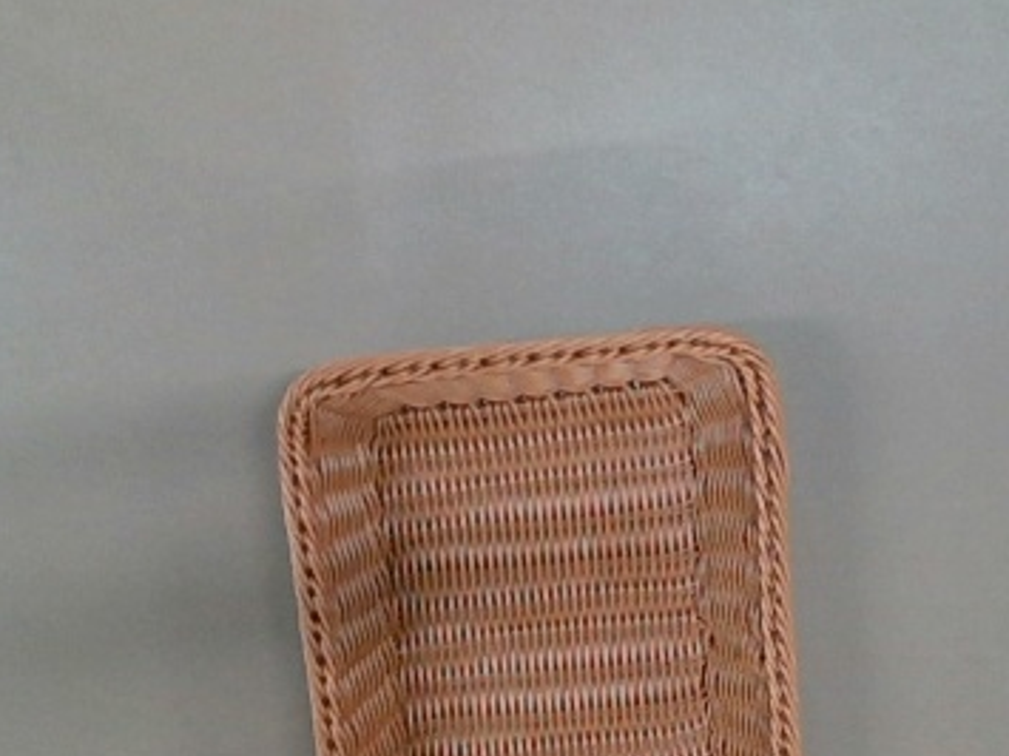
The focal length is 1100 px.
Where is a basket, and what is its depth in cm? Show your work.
Pixel: (538, 530)
Edges: (310, 687), (791, 642)
Span in the image = √((791 - 310)² + (687 - 642)²) = 483 px
Real span ≈ 24.1 cm
Distance from the camera = focal length × real span / span in the image = 1100 × 24.1 / 483 = 54.9 cm
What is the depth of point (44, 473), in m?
0.596
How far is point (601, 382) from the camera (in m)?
0.572
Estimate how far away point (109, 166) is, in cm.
57.4
